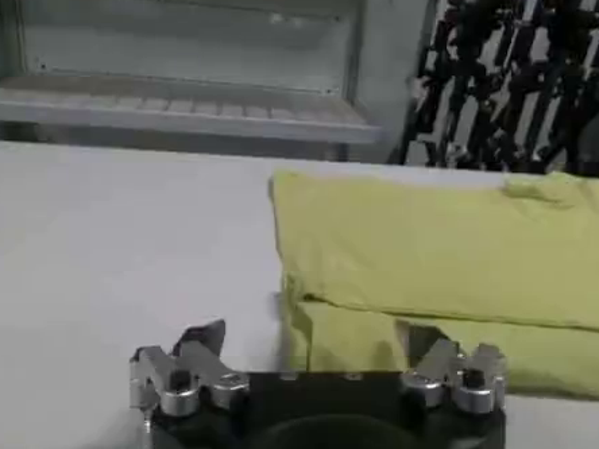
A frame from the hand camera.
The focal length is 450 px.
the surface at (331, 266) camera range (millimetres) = 325
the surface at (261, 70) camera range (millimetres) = 1246
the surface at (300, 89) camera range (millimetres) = 1277
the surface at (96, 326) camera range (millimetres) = 243
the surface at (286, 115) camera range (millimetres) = 1053
